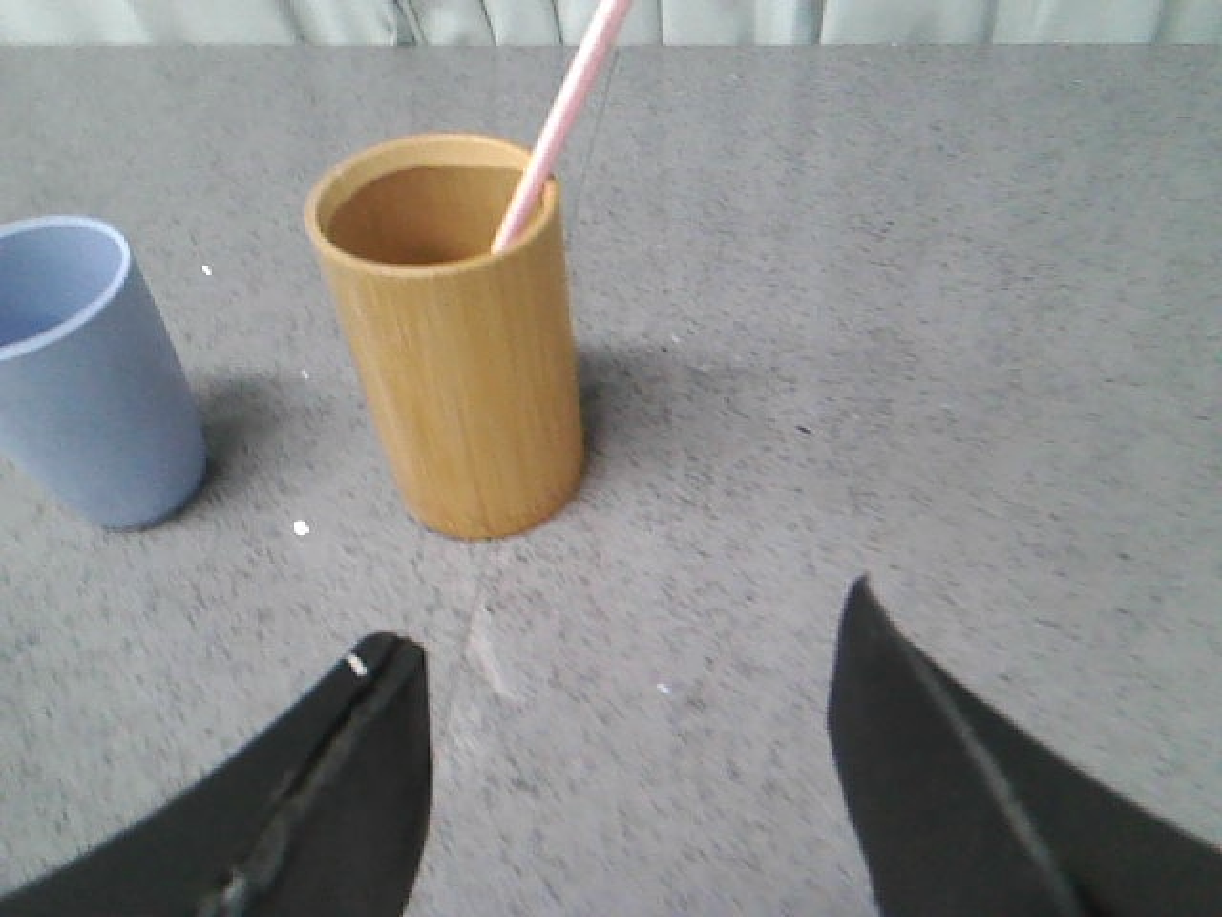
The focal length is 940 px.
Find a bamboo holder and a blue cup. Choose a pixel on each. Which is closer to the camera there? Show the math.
Bamboo holder: at (461, 333), depth ≈ 29.4 cm
Blue cup: at (100, 415), depth ≈ 33.5 cm
Depths: 29.4 < 33.5
Closer to the camera: bamboo holder
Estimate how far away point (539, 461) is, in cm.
35.2
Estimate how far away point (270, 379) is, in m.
0.45
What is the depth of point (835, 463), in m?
0.39
